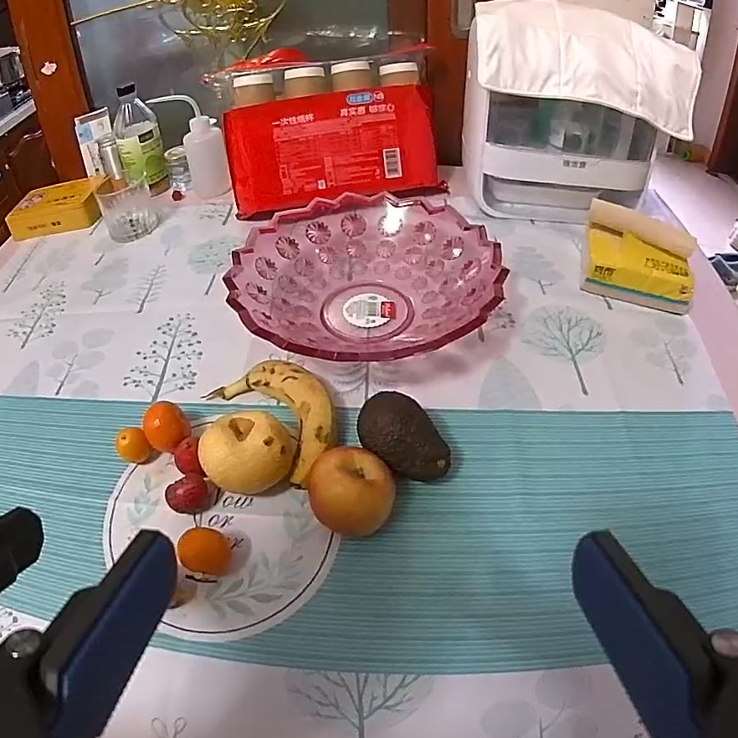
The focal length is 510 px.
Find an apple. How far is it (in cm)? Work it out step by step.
Position in the image: (351, 488)
Endpoints: (351, 446), (351, 535)
Apparent size = 535 − 446 = 89 px
Actual size ≈ 6.4 cm
Distance = focal length × actual size / apparent size = 510 × 6.4 / 89 = 36.7 cm
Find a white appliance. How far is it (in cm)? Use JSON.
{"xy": [574, 95], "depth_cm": 48.2}
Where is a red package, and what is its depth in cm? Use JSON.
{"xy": [295, 151], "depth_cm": 61.6}
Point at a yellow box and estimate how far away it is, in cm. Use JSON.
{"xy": [53, 208], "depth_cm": 68.0}
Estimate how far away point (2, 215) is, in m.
1.40
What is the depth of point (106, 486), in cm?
40.7
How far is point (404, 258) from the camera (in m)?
0.57
